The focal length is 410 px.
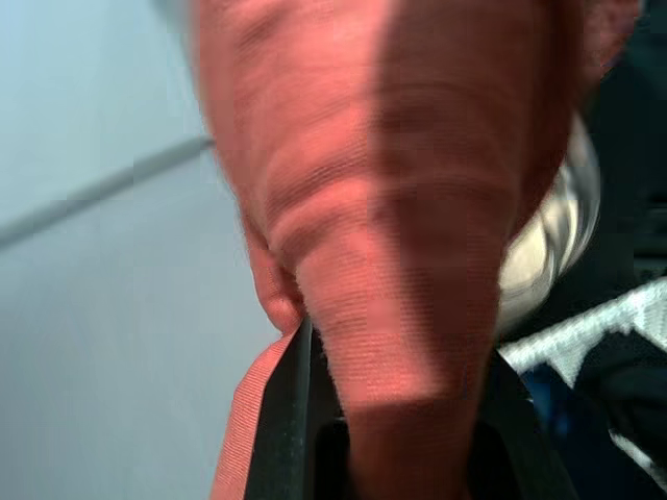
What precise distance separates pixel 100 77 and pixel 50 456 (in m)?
1.194

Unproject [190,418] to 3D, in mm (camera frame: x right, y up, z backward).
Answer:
(-276, -318, -788)

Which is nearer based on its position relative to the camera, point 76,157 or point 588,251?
point 588,251

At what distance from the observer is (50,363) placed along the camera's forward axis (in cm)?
96.5

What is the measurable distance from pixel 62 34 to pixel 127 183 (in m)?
0.523

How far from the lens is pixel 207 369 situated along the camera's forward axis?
864mm

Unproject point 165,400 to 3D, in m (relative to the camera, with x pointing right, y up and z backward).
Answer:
(-0.341, -0.298, -0.827)

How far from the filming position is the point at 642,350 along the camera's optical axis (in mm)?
340

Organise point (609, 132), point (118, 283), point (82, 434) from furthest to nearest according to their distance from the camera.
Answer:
1. point (118, 283)
2. point (82, 434)
3. point (609, 132)

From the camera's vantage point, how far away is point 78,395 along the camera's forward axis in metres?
0.879

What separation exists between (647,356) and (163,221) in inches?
51.40

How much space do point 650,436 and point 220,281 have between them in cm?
91.9

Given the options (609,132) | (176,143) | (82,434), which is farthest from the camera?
(176,143)

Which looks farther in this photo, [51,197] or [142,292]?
[51,197]

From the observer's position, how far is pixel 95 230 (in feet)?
4.517

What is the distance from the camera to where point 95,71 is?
136.8 cm

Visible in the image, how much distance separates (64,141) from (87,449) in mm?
1124

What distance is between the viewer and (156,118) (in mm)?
1554

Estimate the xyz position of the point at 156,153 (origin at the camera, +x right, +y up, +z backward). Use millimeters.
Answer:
(-703, 406, -1628)

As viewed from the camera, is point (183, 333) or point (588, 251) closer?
point (588, 251)

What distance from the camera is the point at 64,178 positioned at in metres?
1.502

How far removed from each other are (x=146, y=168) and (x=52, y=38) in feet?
1.686

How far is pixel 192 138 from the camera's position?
5.485 feet
